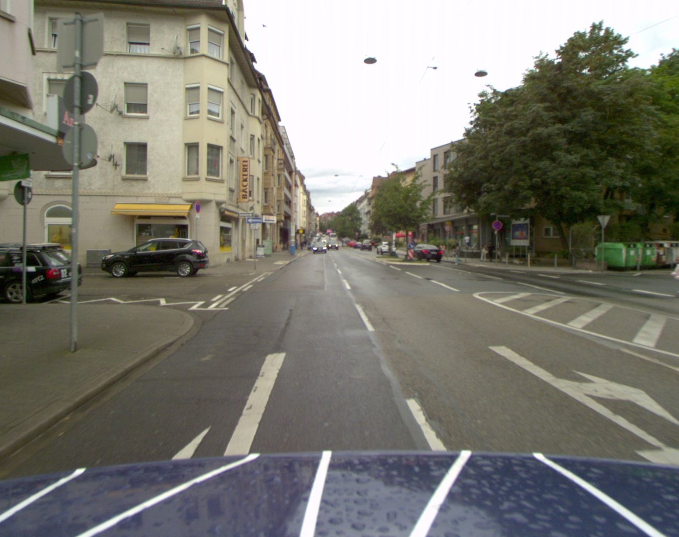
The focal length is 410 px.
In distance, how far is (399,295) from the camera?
492 inches

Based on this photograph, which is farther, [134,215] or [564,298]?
[134,215]

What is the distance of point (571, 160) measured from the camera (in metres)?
22.5

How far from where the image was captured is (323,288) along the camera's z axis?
13665mm

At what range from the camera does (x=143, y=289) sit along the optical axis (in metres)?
14.2

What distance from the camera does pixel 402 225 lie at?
2650 centimetres

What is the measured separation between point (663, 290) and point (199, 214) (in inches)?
767

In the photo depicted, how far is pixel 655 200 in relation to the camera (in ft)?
94.1

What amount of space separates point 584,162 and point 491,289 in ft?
52.3

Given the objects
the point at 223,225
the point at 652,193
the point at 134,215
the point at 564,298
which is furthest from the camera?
the point at 652,193

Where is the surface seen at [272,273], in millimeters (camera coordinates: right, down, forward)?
(-3462, 212, 20704)

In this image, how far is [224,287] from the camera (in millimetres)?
14590

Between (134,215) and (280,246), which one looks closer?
(134,215)

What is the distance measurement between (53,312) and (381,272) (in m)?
14.7

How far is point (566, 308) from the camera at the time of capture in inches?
414

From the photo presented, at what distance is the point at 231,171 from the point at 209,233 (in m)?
5.81

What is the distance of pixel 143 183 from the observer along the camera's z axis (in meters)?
21.1

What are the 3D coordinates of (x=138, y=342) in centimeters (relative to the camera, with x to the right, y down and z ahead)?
(-335, 122, 680)

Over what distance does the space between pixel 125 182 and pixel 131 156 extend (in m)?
1.65

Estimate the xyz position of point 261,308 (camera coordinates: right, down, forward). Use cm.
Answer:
(-199, 99, 1034)

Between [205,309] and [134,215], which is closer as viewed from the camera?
[205,309]

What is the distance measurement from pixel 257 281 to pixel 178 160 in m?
9.42

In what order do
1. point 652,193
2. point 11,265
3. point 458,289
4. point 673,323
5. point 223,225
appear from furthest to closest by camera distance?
point 652,193 > point 223,225 > point 458,289 > point 11,265 > point 673,323
